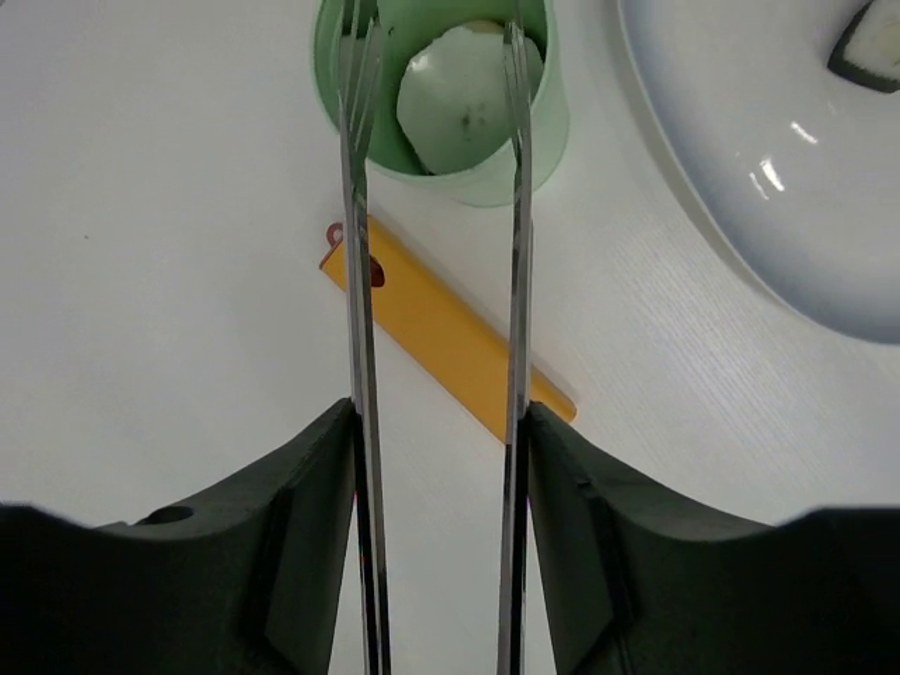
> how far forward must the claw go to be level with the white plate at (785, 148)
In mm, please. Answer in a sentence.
Along the tool axis, the white plate sits beyond the tool tip by 216 millimeters.
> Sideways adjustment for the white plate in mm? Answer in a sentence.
Compared with the fingertips, the white plate sits off to the side by 198 millimeters to the right.
